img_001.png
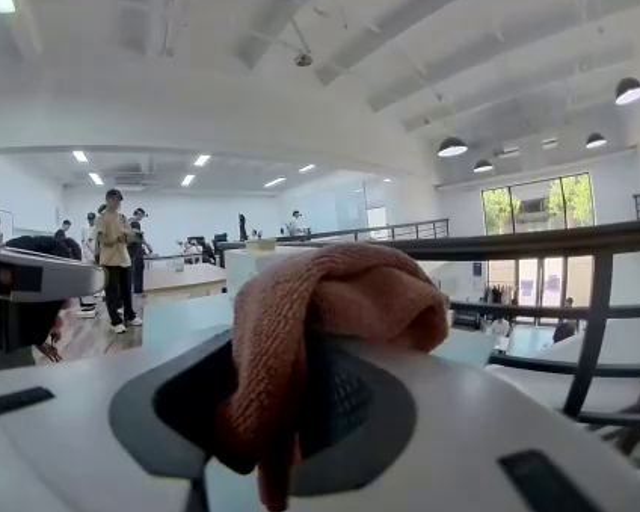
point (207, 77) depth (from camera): 2.3 m
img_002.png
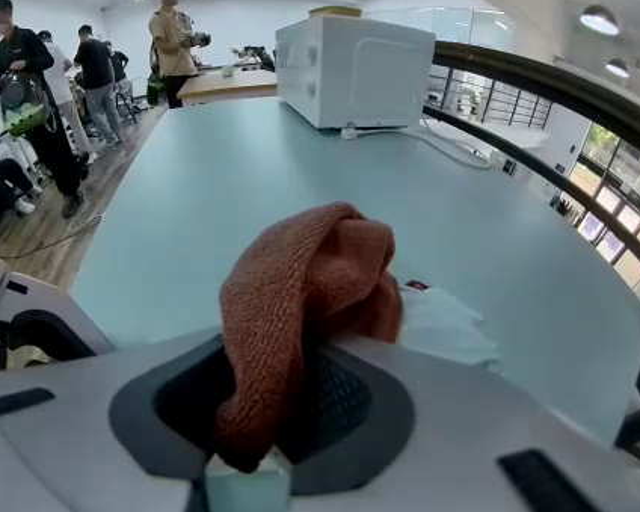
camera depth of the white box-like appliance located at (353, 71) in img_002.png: 0.4 m
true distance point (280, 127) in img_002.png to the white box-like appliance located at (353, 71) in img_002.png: 0.2 m
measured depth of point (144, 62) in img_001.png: 1.7 m
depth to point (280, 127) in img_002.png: 0.5 m
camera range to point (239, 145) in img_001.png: 2.7 m
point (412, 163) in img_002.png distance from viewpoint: 0.4 m
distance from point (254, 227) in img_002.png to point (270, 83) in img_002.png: 1.3 m
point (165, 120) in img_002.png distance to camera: 0.6 m
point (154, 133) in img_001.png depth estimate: 2.0 m
